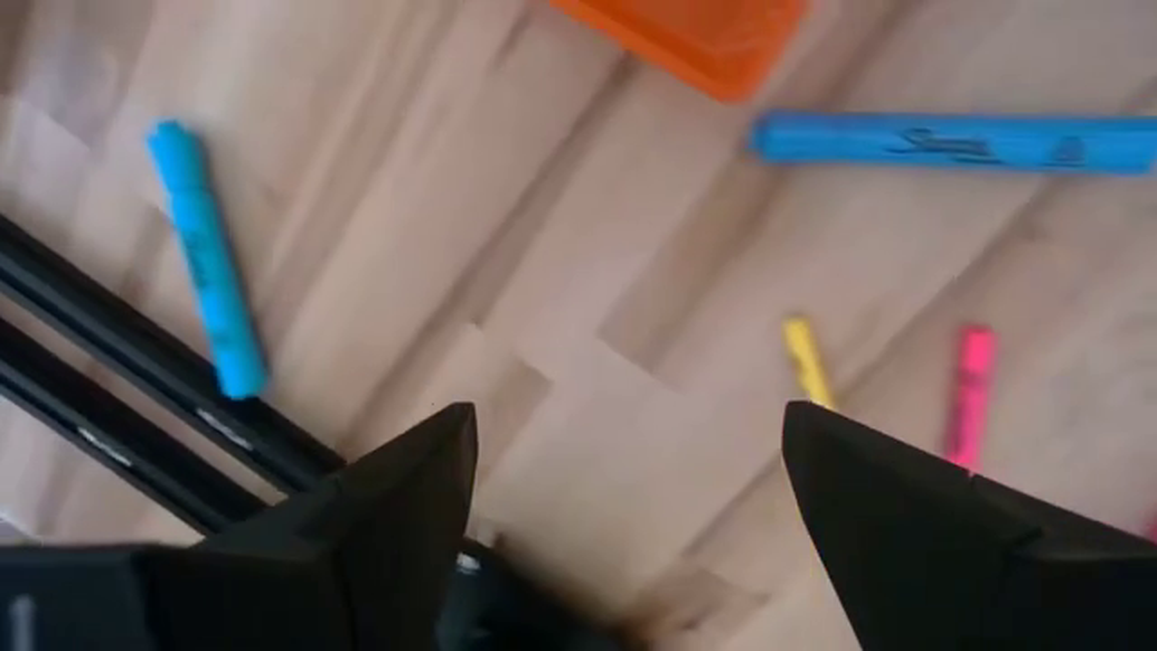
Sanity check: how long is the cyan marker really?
4.8 in.
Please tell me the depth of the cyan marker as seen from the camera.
9.8 in.
